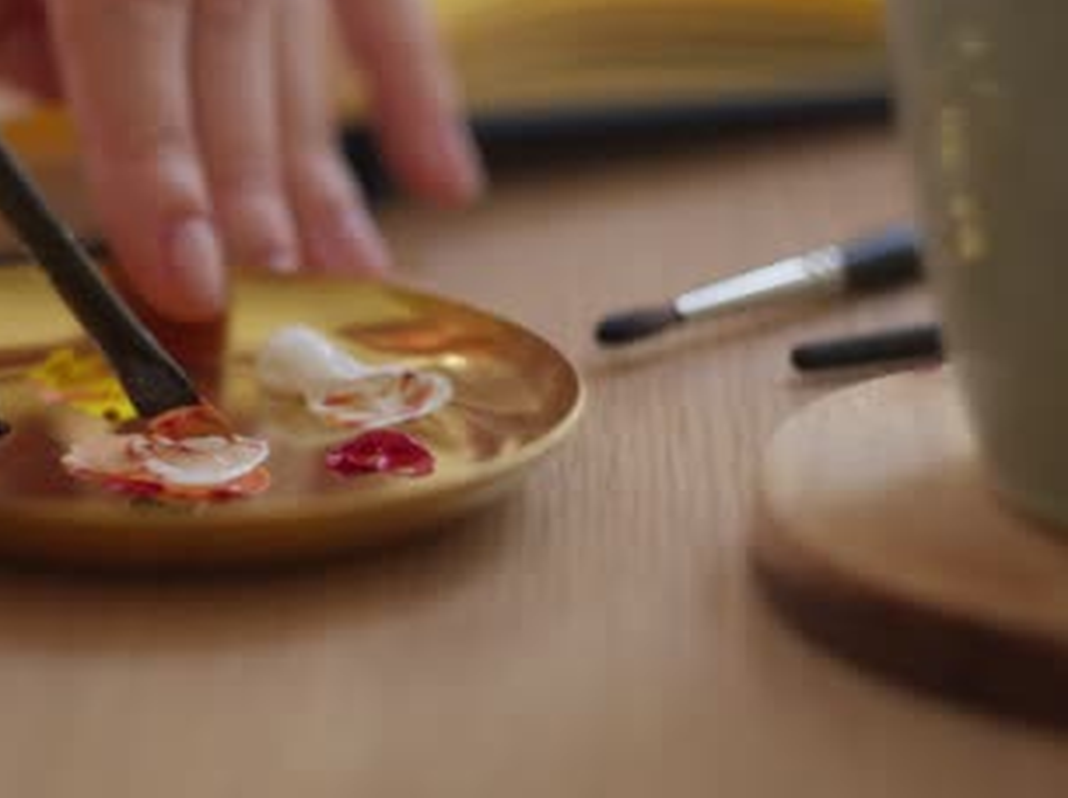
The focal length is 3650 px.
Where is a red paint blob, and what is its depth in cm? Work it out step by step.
Position in the image: (383, 456)
Opposite edges: (323, 456), (435, 456)
Apparent span = 435 - 323 = 112 px
Physical span: about 1.5 cm
Depth = focal length * physical span / apparent span = 3650 * 1.5 / 112 = 48.9 cm
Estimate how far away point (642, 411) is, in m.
0.540
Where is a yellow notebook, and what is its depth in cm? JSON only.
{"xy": [562, 36], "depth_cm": 70.0}
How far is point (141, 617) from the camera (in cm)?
46.1
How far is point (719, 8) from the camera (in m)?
0.726
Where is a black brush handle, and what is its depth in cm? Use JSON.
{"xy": [61, 257], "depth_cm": 51.0}
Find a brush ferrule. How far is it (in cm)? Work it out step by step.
Position in the image: (768, 285)
Opposite edges: (677, 309), (842, 264)
Apparent span = sqrt((842 - 677)^2 + (309 - 264)^2) = 171 px
Physical span: about 2.8 cm
Depth = focal length * physical span / apparent span = 3650 * 2.8 / 171 = 59.8 cm
